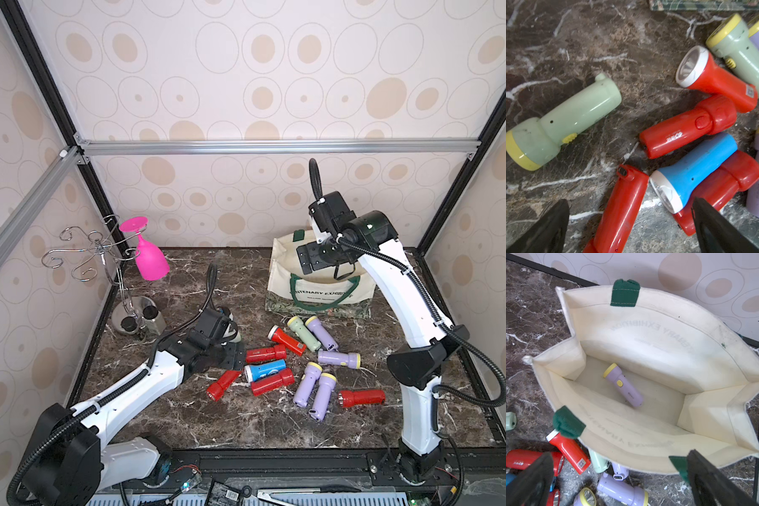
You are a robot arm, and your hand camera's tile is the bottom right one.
the tote bag @ <659, 336> horizontal side vs hand: Right
the tote bag @ <659, 336> forward separation from fingertips along the gripper's axis: 0.22 m
Aim at the tote bag @ <659, 336> image vertical direction: Up
